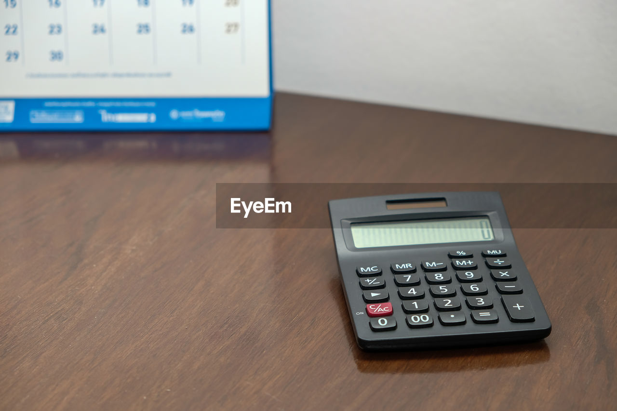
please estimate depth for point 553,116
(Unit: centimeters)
70.6 cm
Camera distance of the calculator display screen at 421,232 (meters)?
0.515 m
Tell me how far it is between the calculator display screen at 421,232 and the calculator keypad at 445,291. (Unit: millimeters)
55 mm
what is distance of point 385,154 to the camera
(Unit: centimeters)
67.0 cm
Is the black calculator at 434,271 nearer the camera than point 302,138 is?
Yes
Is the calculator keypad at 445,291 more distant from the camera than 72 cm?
No
